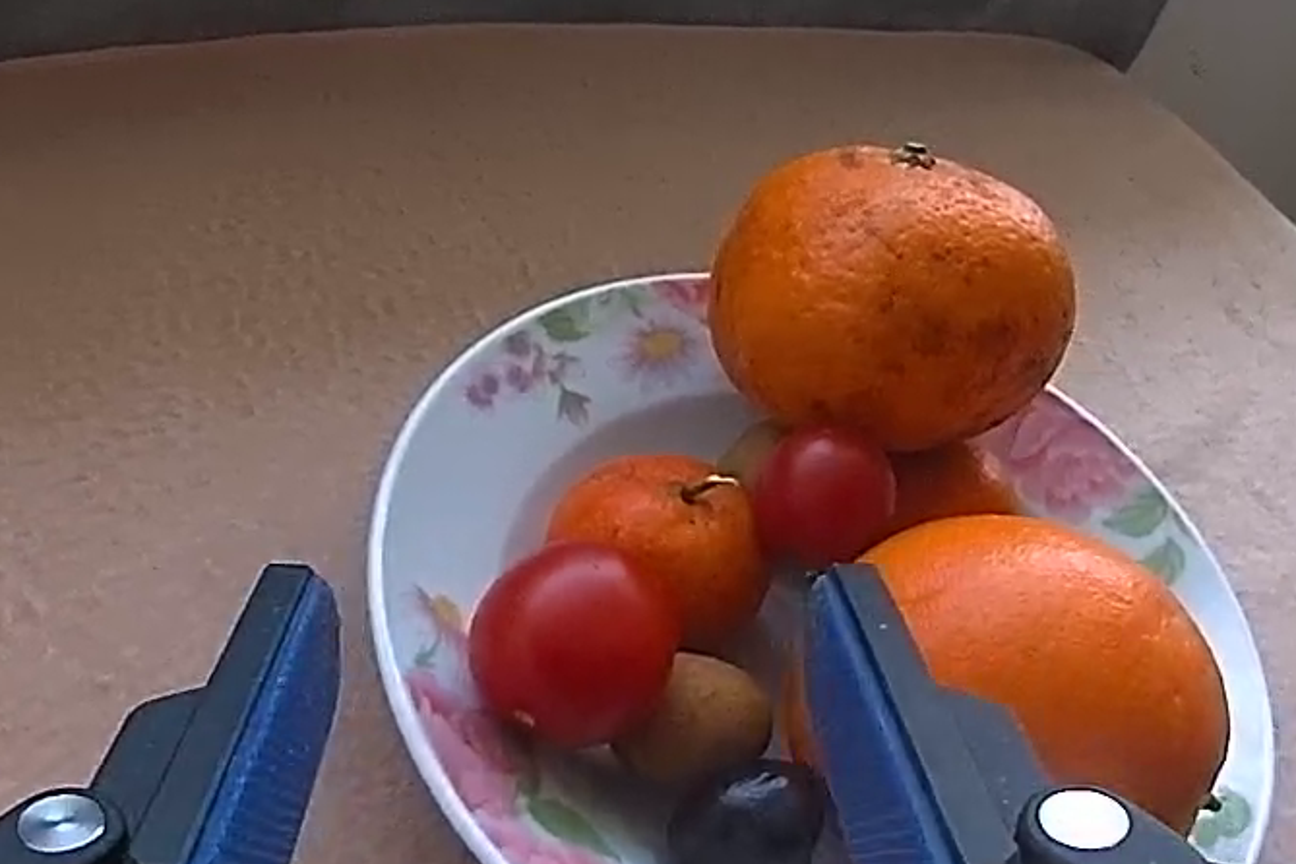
1. How wide must the gripper open to fit around the glossy tomato seen at (578, 638)?
a: 12 millimetres b: 19 millimetres c: 31 millimetres d: 49 millimetres
c
2. Tell which is farther away: the glossy tomato seen at (578, 638) or the flowered white plate seen at (599, 374).
a: the flowered white plate b: the glossy tomato
a
